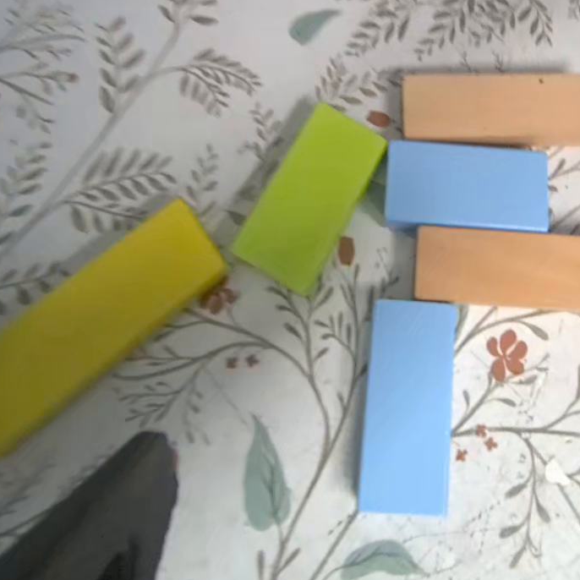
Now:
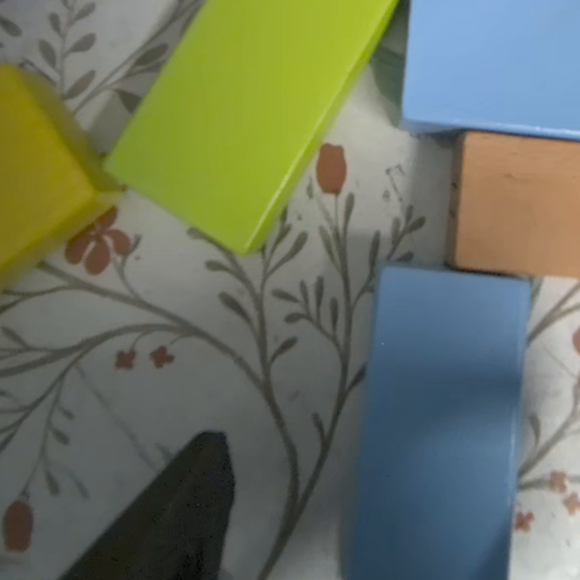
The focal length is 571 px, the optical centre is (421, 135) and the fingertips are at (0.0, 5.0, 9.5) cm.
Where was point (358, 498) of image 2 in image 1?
[363, 438]
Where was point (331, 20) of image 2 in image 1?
[346, 168]
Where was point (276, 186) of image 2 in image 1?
[318, 259]
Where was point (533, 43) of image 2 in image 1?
[453, 177]
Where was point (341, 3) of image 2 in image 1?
[351, 159]
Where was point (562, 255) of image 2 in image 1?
[474, 291]
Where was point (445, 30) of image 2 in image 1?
[408, 172]
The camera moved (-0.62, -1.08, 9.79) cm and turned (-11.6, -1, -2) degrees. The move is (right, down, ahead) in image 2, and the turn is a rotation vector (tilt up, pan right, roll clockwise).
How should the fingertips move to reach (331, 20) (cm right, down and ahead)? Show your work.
Same point in image 1: (346, 168)
Lens distortion: small, but non-square pixels can throw off triangulation
Estimated depth ~ 10.9 cm
Right of the camera = (x - centre x) * depth / focal length = (331 - 421) * 10.9 / 571 = -1.7 cm
Down from the camera = (y - centre y) * depth / focal length = (20 - 135) * 10.9 / 571 = -2.2 cm
Offset = (right, down, depth) - fingertips = (-1.7, -2.2, 10.9) - (0.0, 5.0, 9.5) = (-1.7, -7.2, 1.4) cm
Is that point where the fingertips would close? no
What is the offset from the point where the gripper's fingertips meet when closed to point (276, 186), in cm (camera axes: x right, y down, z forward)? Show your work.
Same point in image 1: (318, 259)
Lens distortion: small
With the camera's turn undone = (318, 259) rotated by (11.6, 1, 2) degrees = (328, 138)
Shift in x = 328 - 276 = 52 px
Pixels from centre = 328 - 421 = -93 px
Depth = (focal length * move right - pixels from centre * move ahead) / shift = (571 * (-0.62) - (-93) * 9.79) / 52 = (-354.02 - (-910.47)) / 52 = 556.45 / 52 = 10.7 cm
Right of the camera = (x - centre x) * depth / focal length = (276 - 421) * 10.7 / 571 = -2.7 cm
Down from the camera = (y - centre y) * depth / focal length = (186 - 135) * 10.7 / 571 = 1.0 cm
Offset = (right, down, depth) - fingertips = (-2.7, 1.0, 10.7) - (0.0, 5.0, 9.5) = (-2.7, -4.0, 1.2) cm
Is that point where the fingertips would close? no
